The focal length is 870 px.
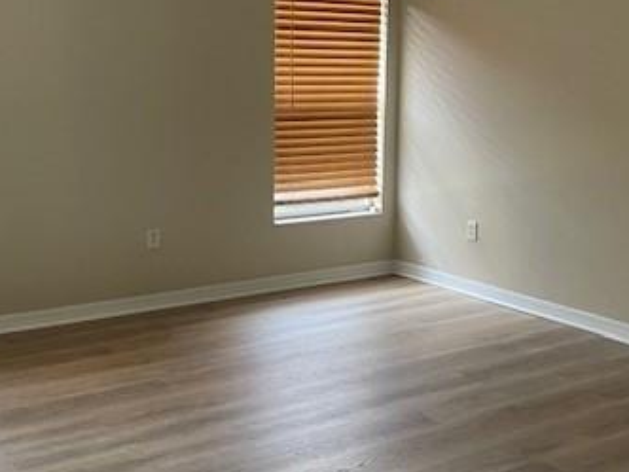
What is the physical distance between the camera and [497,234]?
525 cm

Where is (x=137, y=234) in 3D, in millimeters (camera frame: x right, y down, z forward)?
(-1010, -14, 4984)

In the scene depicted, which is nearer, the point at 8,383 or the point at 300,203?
the point at 8,383

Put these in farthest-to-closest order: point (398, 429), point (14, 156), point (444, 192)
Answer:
point (444, 192)
point (14, 156)
point (398, 429)

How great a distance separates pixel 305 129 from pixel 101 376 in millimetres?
2236

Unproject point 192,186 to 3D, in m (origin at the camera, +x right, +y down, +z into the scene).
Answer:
(-0.72, -0.29, 5.12)

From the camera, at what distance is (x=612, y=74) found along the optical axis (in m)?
4.46

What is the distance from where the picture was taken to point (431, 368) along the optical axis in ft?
13.6

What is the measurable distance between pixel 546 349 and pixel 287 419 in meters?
1.59

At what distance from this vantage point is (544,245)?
16.3ft

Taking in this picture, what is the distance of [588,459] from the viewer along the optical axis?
3.19m

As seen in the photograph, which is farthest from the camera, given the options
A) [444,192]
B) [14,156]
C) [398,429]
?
[444,192]

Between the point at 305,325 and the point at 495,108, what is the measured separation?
5.59 ft

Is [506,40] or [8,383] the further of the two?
[506,40]

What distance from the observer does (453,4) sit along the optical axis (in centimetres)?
534

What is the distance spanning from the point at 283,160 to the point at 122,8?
1402 millimetres

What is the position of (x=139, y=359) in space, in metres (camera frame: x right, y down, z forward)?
(-0.84, 0.59, 4.23)

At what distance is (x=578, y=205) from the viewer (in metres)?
4.73

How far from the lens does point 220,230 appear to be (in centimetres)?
529

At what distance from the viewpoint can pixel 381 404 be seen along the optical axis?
145 inches

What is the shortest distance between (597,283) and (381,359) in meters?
1.32

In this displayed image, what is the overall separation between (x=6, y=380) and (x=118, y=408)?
0.66 meters

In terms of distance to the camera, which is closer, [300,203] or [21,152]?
[21,152]
